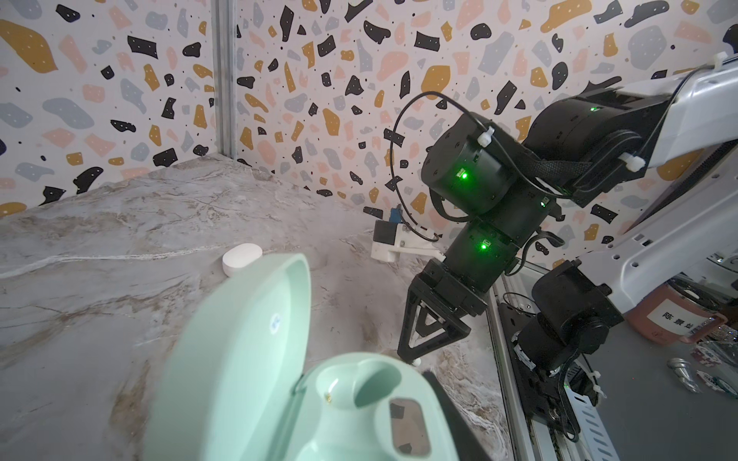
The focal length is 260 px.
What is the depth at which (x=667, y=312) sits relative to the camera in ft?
1.65

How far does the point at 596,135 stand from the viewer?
0.20 m

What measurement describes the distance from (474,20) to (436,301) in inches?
21.33

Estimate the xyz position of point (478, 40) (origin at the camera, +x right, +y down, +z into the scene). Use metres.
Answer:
(0.228, -0.376, 0.511)

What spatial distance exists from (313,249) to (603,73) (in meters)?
0.63

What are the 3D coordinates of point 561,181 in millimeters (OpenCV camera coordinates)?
(165, -48, 215)

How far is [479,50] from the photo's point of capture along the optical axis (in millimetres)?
517

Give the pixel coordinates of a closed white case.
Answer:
(242, 257)

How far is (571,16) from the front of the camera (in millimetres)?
465

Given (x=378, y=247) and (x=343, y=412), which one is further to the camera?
(x=378, y=247)

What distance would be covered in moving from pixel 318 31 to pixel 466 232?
0.56m

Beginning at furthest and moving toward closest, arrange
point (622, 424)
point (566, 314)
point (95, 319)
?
point (622, 424) → point (566, 314) → point (95, 319)

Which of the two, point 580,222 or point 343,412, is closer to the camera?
point 343,412

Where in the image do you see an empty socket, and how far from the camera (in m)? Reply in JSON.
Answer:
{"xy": [359, 383], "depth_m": 0.072}

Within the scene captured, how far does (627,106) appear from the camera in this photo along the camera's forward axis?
20.4 centimetres

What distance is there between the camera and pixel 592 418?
0.35 metres

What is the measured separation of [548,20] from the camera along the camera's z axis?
0.47 m

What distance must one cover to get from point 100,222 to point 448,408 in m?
0.53

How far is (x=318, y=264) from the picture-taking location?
0.45 metres
